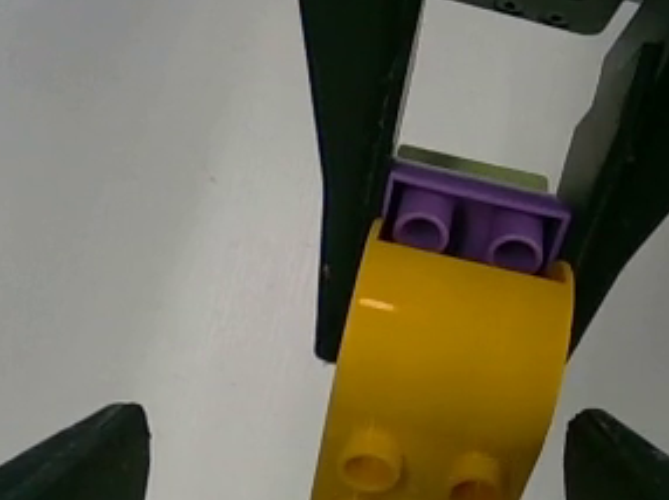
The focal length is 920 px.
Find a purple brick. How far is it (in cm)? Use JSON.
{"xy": [447, 213], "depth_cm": 15.2}
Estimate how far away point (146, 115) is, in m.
0.46
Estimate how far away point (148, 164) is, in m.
0.45
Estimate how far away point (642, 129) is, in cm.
13.7
